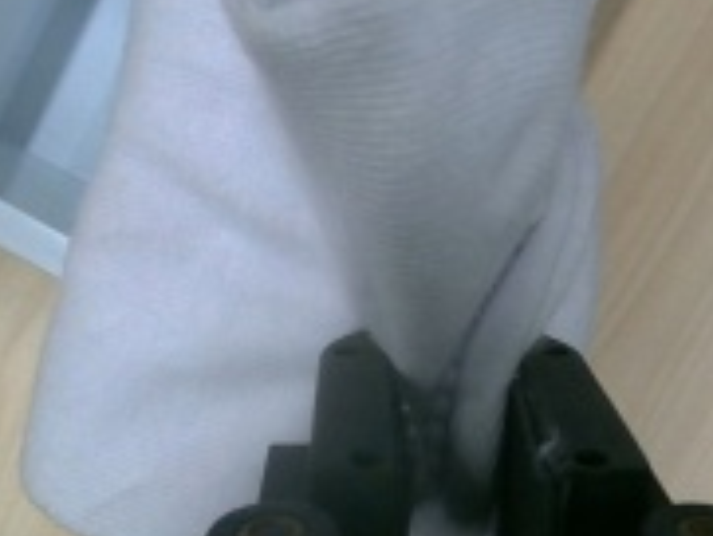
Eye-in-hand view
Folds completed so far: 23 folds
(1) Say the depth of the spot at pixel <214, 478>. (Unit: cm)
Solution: 11.0 centimetres.
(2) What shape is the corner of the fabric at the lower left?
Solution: Rounded
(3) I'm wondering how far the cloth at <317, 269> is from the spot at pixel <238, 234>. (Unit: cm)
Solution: 1.1 centimetres.
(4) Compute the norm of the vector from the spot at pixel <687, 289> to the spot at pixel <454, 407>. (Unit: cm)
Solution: 19.3 centimetres.
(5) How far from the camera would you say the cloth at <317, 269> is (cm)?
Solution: 11.0 centimetres.
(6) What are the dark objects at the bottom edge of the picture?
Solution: They are the black jaws of a gripper.
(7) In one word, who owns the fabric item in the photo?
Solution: Unknown
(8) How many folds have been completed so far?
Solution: So far, 23 folds have been completed.
